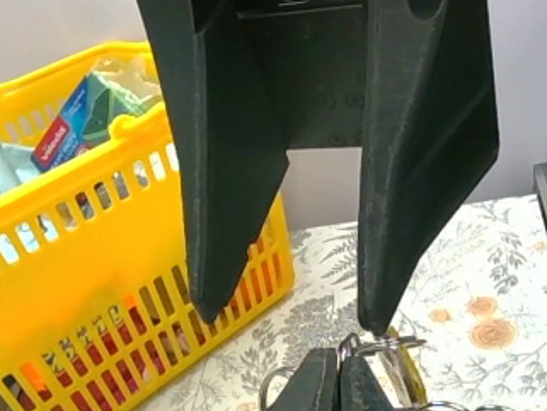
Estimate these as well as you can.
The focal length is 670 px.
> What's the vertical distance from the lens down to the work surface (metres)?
0.380 metres.
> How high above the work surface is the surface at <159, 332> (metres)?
0.059 metres.
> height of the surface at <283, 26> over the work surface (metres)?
0.337 metres.
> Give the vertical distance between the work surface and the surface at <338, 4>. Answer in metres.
0.339 metres.
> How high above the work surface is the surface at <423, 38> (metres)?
0.335 metres.
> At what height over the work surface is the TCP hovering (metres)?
0.283 metres.
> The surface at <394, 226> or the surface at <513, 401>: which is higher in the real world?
The surface at <394, 226>.
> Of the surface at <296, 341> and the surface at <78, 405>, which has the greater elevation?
The surface at <78, 405>.
